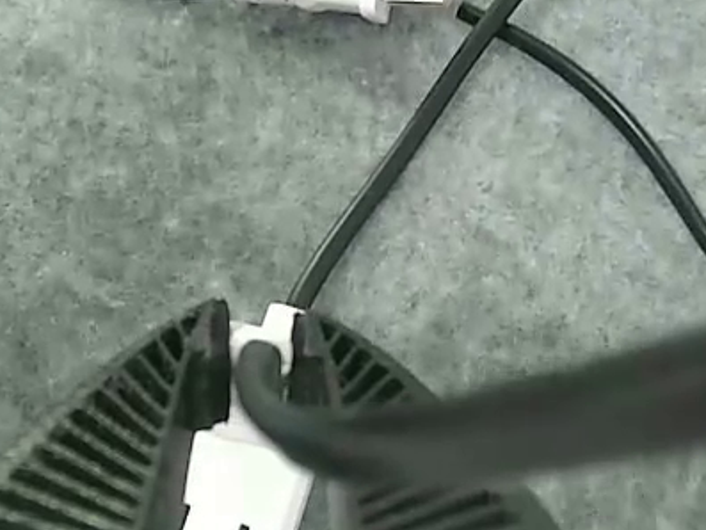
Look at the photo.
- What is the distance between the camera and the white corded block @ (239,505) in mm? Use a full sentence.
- The white corded block @ (239,505) sits 170 millimeters from the camera.
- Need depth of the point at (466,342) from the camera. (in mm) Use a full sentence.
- The camera is separated from the point at (466,342) by 188 millimeters.
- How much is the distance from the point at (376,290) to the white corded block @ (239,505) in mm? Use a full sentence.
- The distance of the point at (376,290) from the white corded block @ (239,505) is about 56 millimeters.
